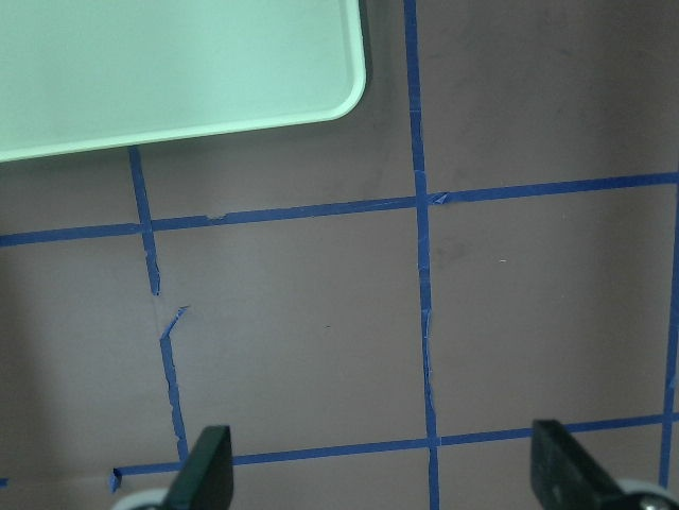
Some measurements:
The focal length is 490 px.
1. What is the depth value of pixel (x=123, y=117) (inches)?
16 inches, roughly.
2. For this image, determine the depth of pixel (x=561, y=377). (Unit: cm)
It's 48 centimetres away.
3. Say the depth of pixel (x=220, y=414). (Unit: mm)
That's 476 millimetres.
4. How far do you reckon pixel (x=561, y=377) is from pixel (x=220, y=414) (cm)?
Roughly 33 centimetres in a straight line.
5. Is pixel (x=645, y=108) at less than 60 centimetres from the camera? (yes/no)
yes
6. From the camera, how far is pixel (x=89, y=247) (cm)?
It's roughly 44 centimetres from the lens.
